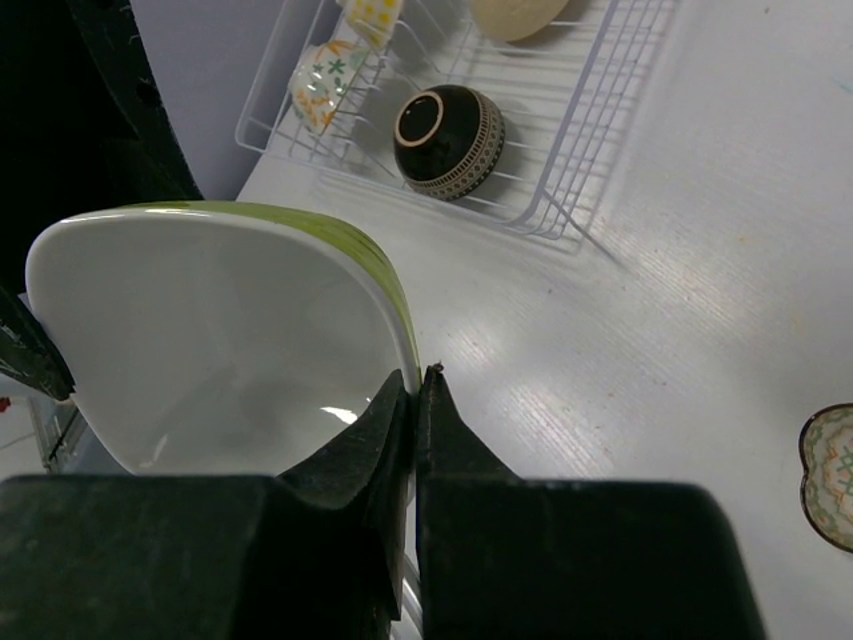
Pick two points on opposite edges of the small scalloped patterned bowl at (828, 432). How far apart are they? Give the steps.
True size ≈ 7.4 cm
Opposite edges: (826, 408), (826, 539)
Size in the image = 539 - 408 = 131 px
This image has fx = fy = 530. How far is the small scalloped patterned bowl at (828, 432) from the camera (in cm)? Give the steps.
Distance from the camera = focal length · true size / size in the image = 530 · 7.4 / 131 = 29.9 cm
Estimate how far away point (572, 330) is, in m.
0.447
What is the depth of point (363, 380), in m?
0.181
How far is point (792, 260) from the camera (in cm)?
36.3
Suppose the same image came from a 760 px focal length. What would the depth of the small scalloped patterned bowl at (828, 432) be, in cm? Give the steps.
Distance from the camera = focal length · true size / size in the image = 760 · 7.4 / 131 = 42.9 cm
